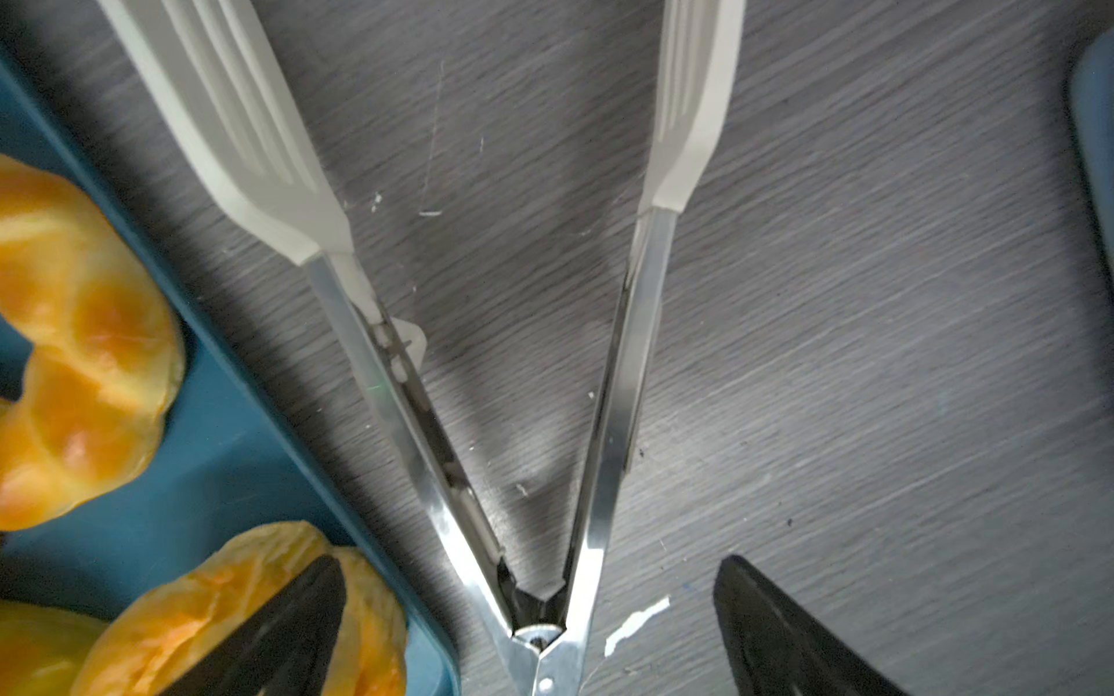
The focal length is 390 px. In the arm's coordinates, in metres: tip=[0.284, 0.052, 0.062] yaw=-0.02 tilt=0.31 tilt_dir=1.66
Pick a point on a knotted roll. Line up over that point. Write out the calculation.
Knotted roll: at (180, 602)
Spot straight below the gripper: (532, 473)
Offset right in the image ≈ -0.096 m
Offset up in the image ≈ -0.016 m
Image right, in the arm's axes = (cos(yaw), sin(yaw)) = (cos(-0.02), sin(-0.02)) = (1.000, -0.020)
Image up, in the arm's axes = (-sin(yaw), cos(yaw)) = (0.020, 1.000)
Move = offset right × image right + offset up × image up = -0.096 × (1.000, -0.020) + (-0.016) × (0.020, 1.000) = (-0.096, -0.014) m
Target = tip + move = (0.284, 0.052) + (-0.096, -0.014) = (0.188, 0.038) m
Distance to move = √((-0.096)² + (-0.014)²) = 0.097 m
Lined up already (within 0.02 m)? 0.097 ≥ 0.02, so no
